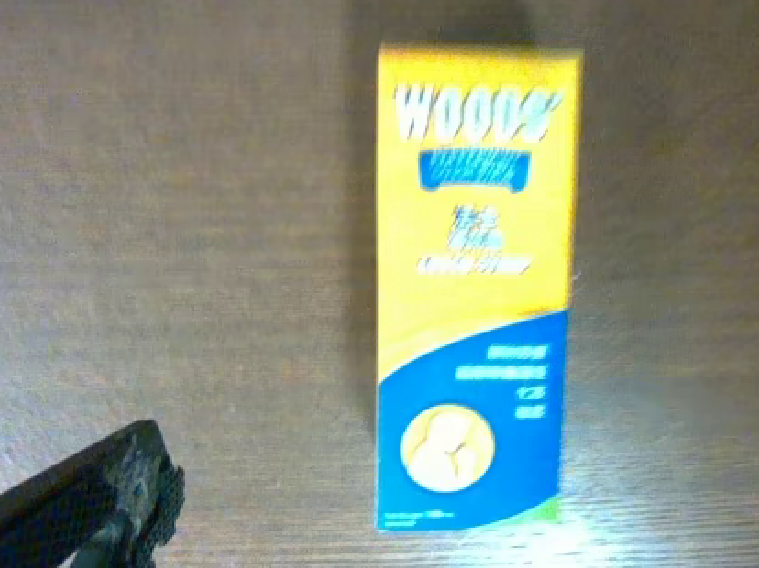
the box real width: 55 millimeters
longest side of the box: 141 millimeters
